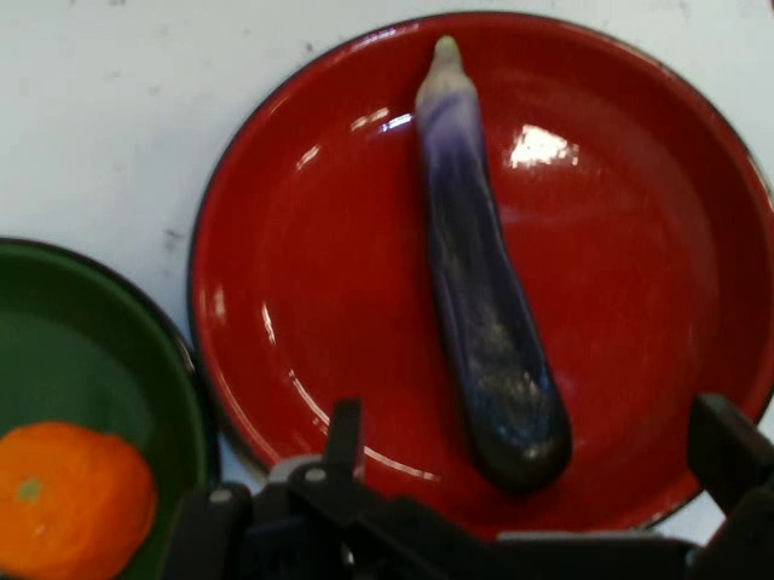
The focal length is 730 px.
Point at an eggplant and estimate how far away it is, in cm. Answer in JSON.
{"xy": [484, 302], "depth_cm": 28.7}
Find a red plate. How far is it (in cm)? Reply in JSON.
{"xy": [304, 302], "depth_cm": 33.0}
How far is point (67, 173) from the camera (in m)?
0.364
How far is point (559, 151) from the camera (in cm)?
35.0
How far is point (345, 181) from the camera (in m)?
0.349
